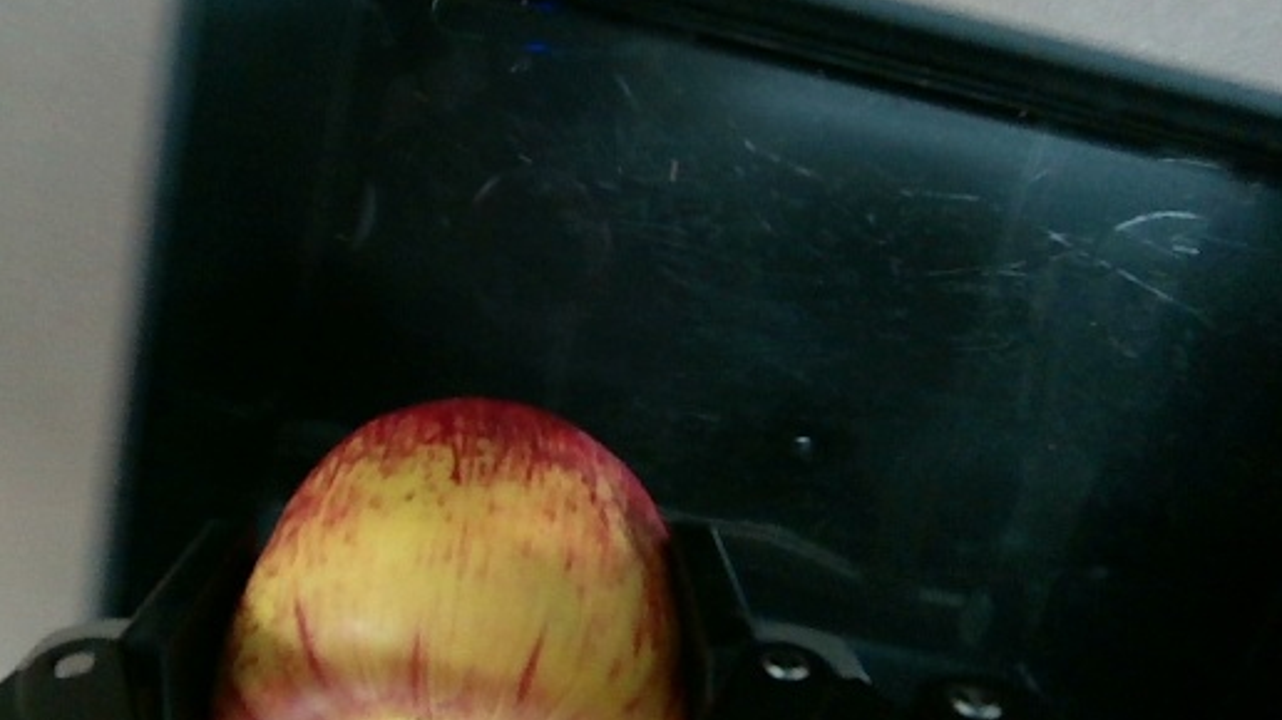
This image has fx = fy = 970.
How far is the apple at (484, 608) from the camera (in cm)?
13.2
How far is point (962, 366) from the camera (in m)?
0.272
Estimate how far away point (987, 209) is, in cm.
26.1
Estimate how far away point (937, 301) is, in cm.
26.8
